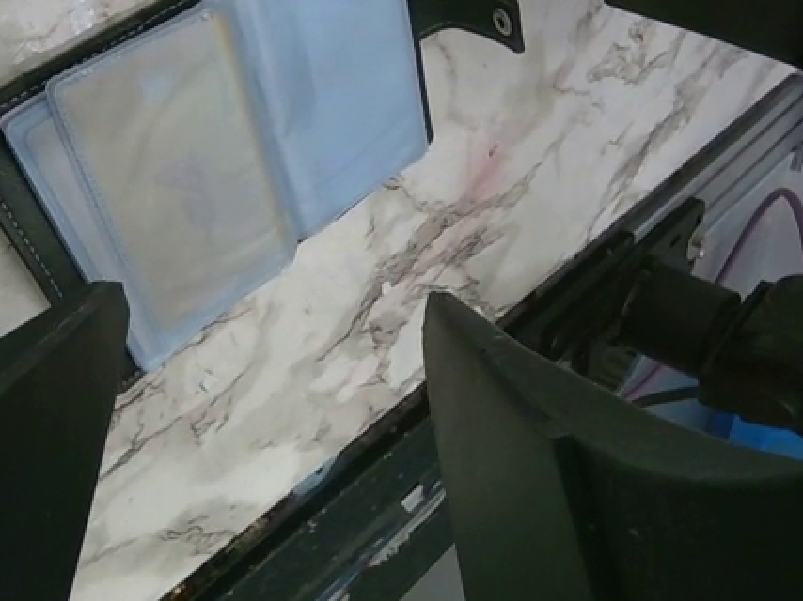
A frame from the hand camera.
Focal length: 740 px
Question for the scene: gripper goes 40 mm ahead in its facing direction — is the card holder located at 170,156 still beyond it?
Yes
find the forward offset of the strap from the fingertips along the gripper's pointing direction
That'd be 156 mm.
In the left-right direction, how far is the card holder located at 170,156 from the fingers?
About 30 mm left, I think.
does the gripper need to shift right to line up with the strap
Yes
